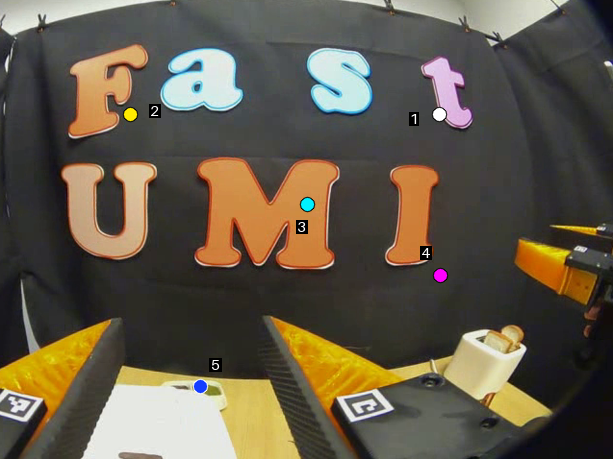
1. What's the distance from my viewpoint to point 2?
approximately 67.9 centimeters
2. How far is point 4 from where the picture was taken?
approximately 86.2 centimeters
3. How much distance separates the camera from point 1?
approximately 85.9 centimeters
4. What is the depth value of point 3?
approximately 74.4 centimeters
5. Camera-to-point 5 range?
approximately 64.6 centimeters
